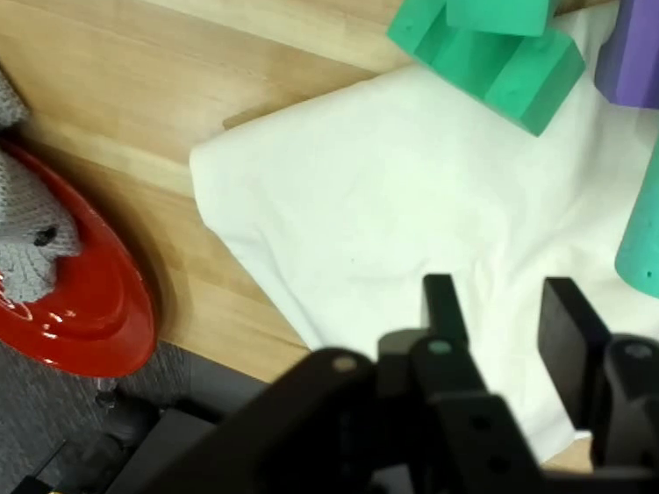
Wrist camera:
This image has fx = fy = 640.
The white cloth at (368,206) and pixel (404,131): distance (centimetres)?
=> 5 cm
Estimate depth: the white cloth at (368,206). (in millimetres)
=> 352 mm
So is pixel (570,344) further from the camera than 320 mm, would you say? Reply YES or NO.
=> NO
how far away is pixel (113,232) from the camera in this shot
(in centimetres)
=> 47 cm
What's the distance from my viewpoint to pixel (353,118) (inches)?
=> 13 in
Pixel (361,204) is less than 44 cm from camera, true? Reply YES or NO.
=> YES
